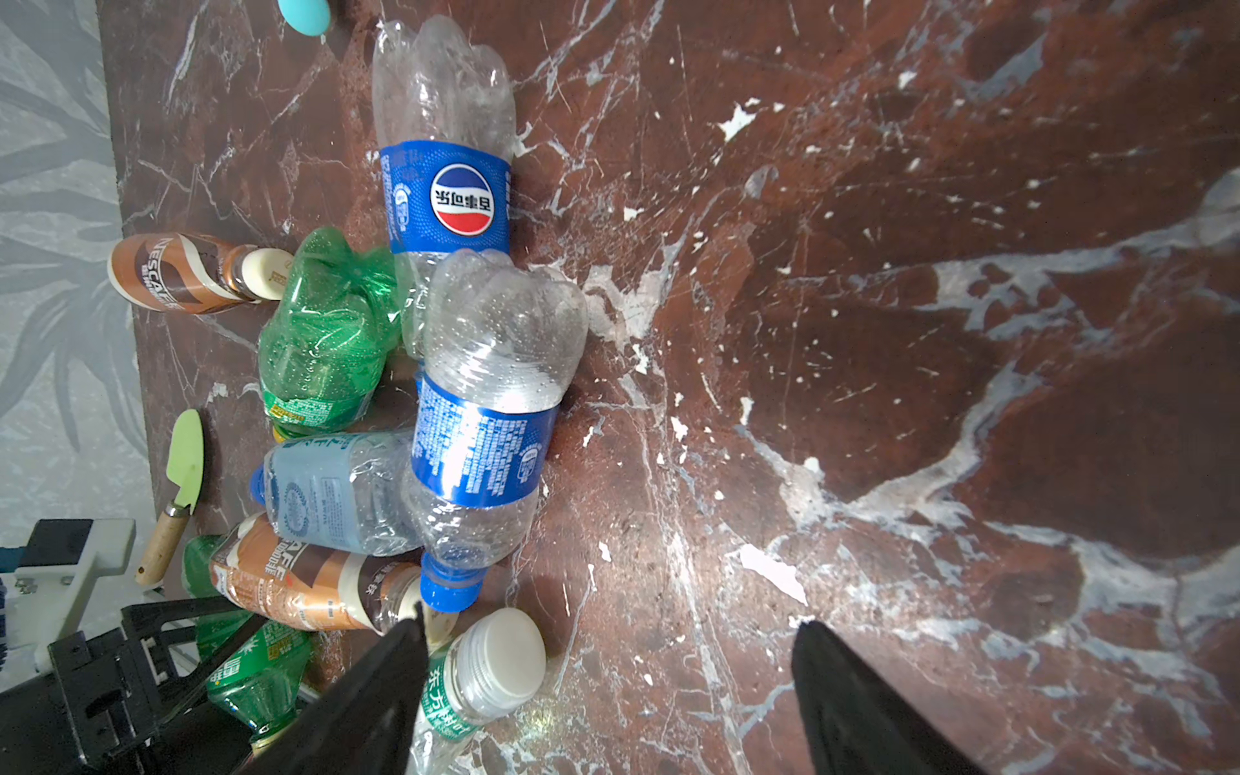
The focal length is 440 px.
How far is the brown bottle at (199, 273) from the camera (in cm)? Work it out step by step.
Real size ~ 5.3 cm
Edge pixels: (196, 313), (202, 236)
Size in the image = sqrt((202 - 196)**2 + (313 - 236)**2) = 77 px
Depth = focal length * real size / size in the image = 440 * 5.3 / 77 = 30.3 cm
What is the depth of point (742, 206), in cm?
16.2
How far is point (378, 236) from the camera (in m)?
0.27
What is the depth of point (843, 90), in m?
0.14
